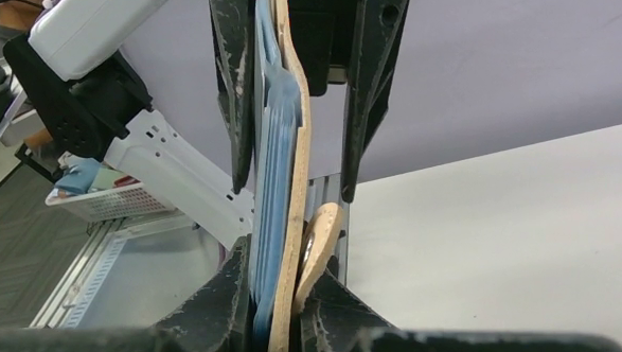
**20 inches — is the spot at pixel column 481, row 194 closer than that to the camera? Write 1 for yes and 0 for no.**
0

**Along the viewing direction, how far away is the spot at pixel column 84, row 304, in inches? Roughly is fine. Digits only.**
31

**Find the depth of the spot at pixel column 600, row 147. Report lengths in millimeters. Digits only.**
661

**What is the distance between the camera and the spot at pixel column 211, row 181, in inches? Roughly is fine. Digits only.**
19

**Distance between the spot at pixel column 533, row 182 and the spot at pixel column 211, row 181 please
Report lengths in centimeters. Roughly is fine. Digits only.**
45

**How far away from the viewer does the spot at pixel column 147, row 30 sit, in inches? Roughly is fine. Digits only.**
28

